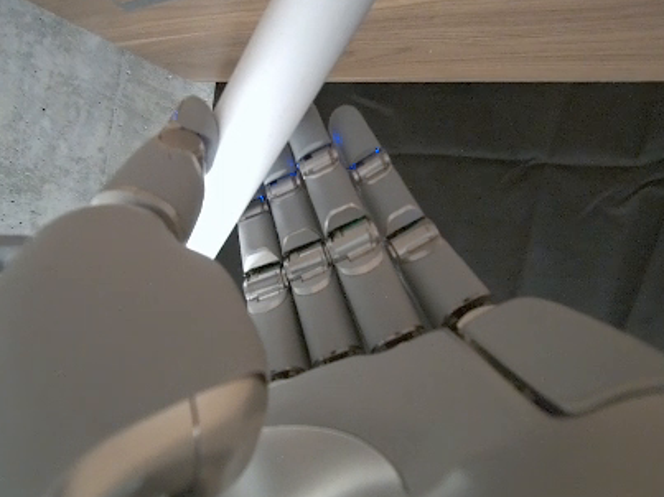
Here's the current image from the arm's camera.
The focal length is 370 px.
Query: is the pipe at pixel (x=271, y=76) closer than 5.5 cm to the camera
Result: no
Query: is the spot at pixel (x=460, y=287) closer than 20 cm to the camera
Result: yes
Query: is the spot at pixel (x=561, y=92) closer than 100 cm to the camera
Result: yes
Query: is the spot at pixel (x=17, y=107) closer than 20 cm to the camera
Result: no
Query: is the spot at pixel (x=584, y=178) closer than 58 cm to the camera
Result: yes
Query: is the spot at pixel (x=633, y=65) closer than 26 cm to the camera
Result: no
Query: Which is the more faraway one, the spot at pixel (x=562, y=140) or the spot at pixel (x=330, y=7)?
Result: spot at pixel (x=562, y=140)
